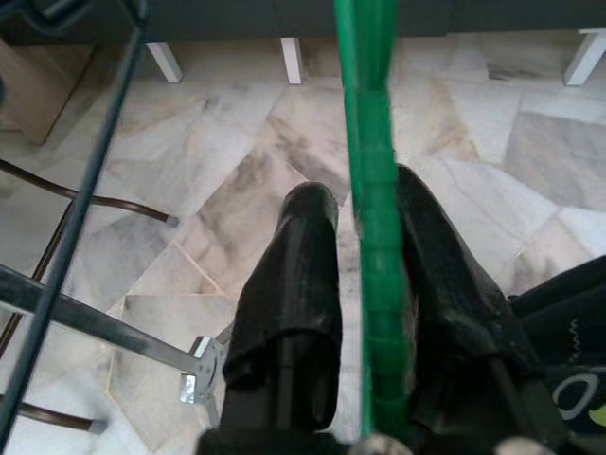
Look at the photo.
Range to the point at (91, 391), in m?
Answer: 0.802 m
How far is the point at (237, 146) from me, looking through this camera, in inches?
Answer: 41.0 in
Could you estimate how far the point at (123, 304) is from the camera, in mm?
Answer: 880 mm
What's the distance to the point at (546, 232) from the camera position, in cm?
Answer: 83.0 cm
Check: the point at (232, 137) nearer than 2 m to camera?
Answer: yes
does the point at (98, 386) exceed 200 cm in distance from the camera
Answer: no
